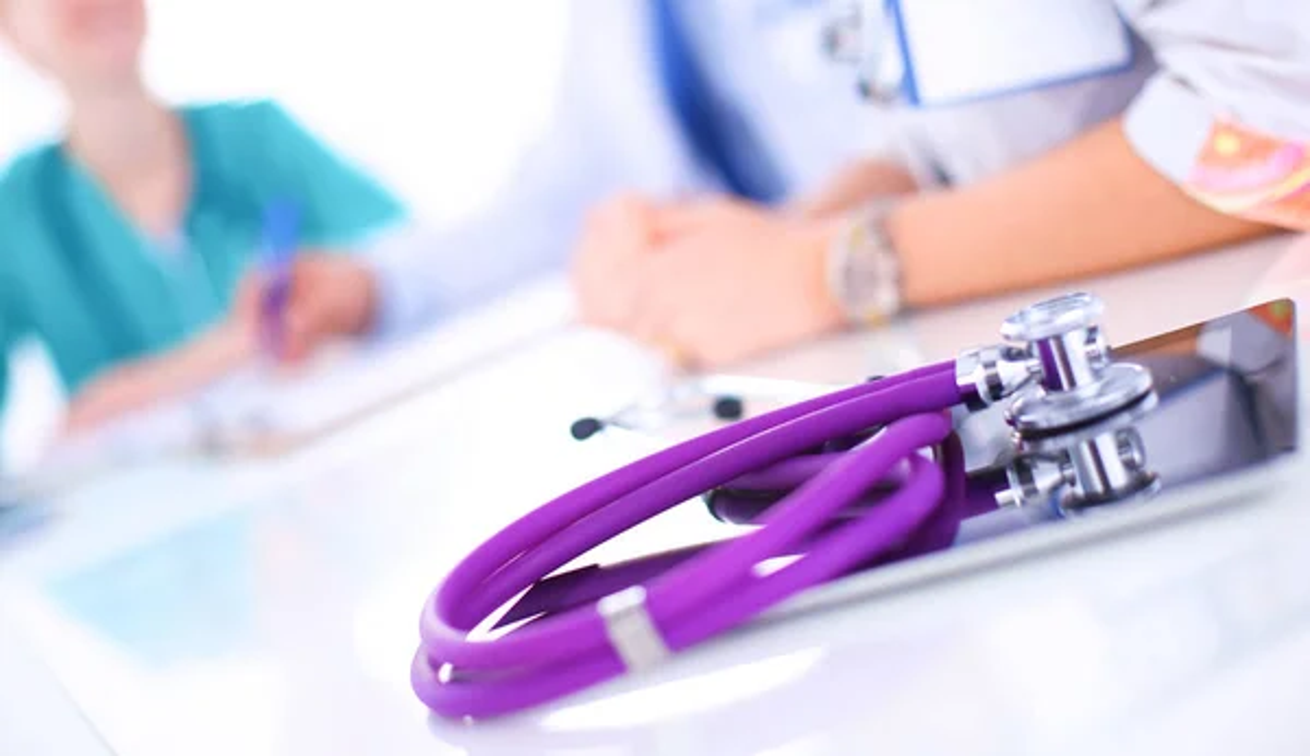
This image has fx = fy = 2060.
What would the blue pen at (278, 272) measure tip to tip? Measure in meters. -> about 0.13 m
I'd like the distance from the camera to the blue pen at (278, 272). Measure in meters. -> about 1.69 m
